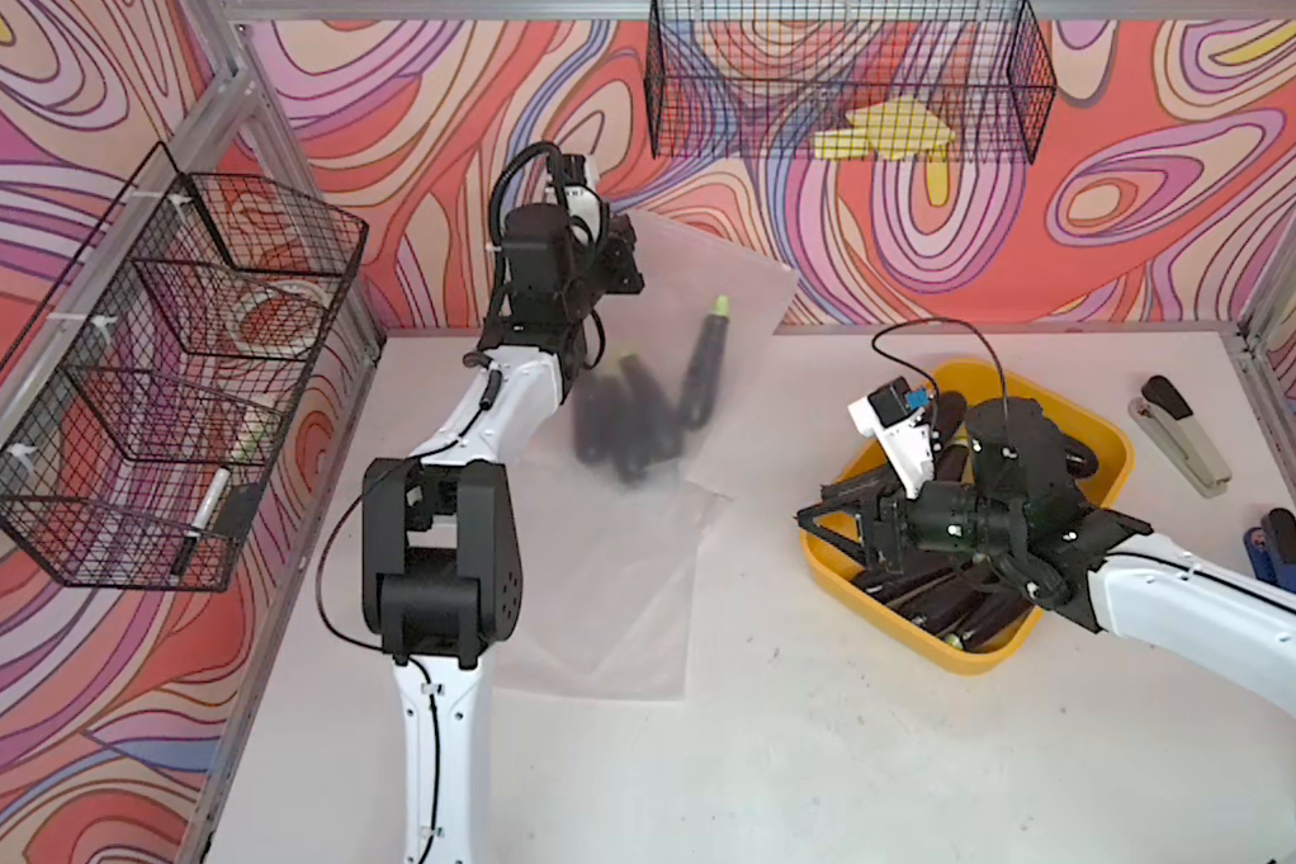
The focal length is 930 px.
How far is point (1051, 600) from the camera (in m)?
0.646
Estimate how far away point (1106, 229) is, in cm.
115.6
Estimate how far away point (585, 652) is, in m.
0.940
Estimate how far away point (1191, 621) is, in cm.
56.3
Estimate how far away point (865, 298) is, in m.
1.234
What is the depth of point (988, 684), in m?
0.917
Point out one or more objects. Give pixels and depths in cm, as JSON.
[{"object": "grey black stapler", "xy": [1158, 412], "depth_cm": 110.4}]
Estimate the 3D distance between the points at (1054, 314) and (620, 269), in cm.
62.4
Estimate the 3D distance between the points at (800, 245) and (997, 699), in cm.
58.9
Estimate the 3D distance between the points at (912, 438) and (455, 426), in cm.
35.0
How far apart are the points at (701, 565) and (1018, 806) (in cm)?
39.2
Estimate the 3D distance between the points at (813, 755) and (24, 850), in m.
0.625
